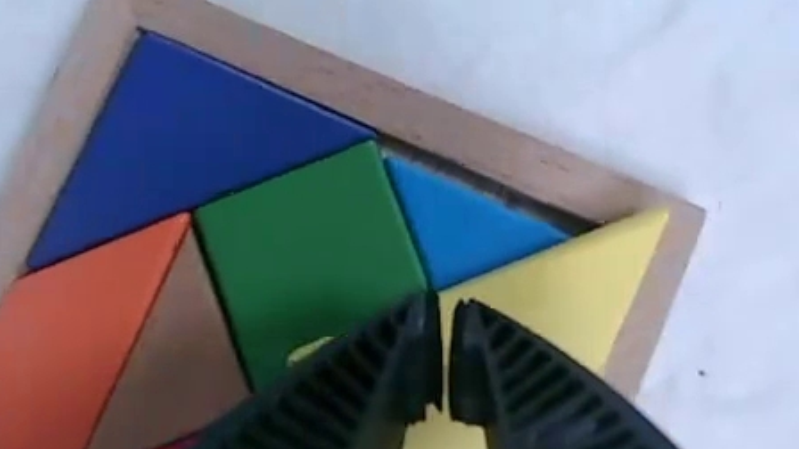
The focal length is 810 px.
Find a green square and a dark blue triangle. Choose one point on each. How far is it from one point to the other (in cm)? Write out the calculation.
Green square: pixel (311, 250), depth ≈ 15.5 cm
Dark blue triangle: pixel (179, 141), depth ≈ 15.9 cm
Gap in the image plane ≈ 3.4 cm
Depth gap = 15.9 − 15.5 = 0.4 cm
Total distance = √(gap in the image plane² + depth gap²) = √(3.4² + 0.4²) = 3.4 cm
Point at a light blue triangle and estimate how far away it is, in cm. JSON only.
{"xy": [462, 227], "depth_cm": 15.6}
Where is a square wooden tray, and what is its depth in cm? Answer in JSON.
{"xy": [93, 61], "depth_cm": 16.4}
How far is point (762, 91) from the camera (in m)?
0.171
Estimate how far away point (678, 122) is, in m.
0.170
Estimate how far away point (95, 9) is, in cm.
16.5
